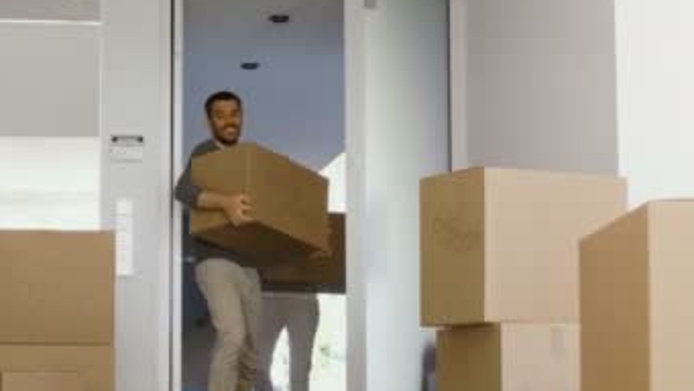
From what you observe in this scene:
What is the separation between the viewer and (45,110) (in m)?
7.30

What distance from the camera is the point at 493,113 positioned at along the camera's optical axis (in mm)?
7232

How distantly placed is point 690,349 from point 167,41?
5365mm

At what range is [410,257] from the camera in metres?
7.62

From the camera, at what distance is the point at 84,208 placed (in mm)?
7319

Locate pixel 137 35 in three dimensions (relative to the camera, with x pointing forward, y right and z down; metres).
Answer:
(7.38, -0.83, -0.63)

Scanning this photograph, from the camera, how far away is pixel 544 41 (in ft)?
21.4

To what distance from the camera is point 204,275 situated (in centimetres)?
687

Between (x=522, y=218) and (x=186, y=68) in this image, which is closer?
(x=522, y=218)

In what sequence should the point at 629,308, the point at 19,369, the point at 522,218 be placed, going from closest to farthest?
the point at 629,308
the point at 522,218
the point at 19,369

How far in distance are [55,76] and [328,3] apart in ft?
3.93

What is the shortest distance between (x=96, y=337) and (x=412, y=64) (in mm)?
1975

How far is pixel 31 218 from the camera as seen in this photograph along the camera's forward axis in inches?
284

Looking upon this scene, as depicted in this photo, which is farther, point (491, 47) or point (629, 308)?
point (491, 47)

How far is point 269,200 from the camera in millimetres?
6476

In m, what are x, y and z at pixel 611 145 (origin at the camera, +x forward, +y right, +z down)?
(5.81, 0.82, -0.15)

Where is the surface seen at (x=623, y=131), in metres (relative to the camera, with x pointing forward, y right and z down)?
(5.75, 0.85, -0.20)

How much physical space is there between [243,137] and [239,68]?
871 millimetres

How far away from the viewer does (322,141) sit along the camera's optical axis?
7.94 metres

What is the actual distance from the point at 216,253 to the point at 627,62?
1822mm

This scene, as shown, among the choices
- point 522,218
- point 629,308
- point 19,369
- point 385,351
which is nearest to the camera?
point 629,308

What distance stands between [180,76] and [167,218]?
0.59m

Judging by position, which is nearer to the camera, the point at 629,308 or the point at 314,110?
the point at 629,308
